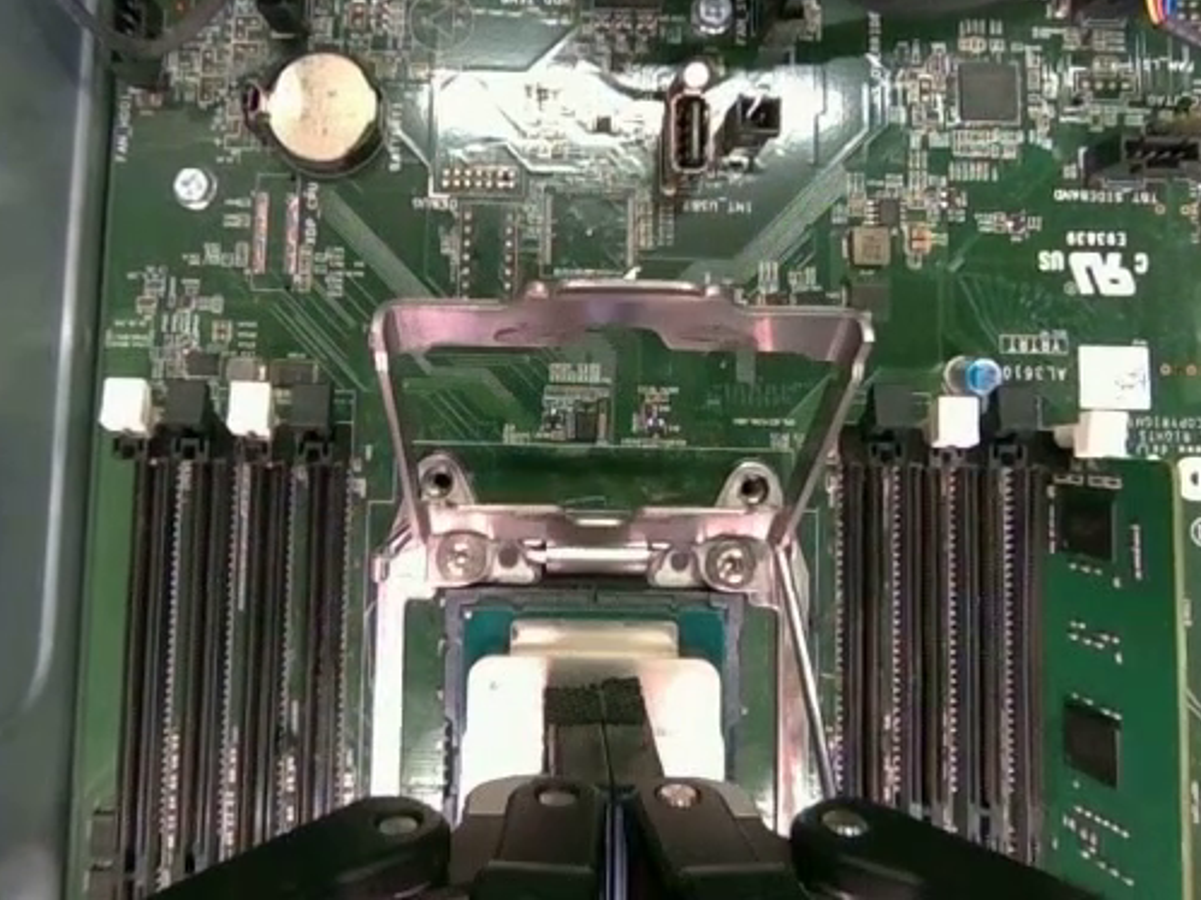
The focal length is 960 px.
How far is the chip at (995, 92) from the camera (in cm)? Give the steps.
Actual size ≈ 1.2 cm
Edges: (956, 92), (1019, 92)
Apparent size = 1019 - 956 = 63 px
Depth = focal length · actual size / apparent size = 960 · 1.2 / 63 = 18.3 cm
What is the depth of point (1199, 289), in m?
0.17
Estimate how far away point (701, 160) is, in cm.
16.4
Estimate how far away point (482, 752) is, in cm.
15.8
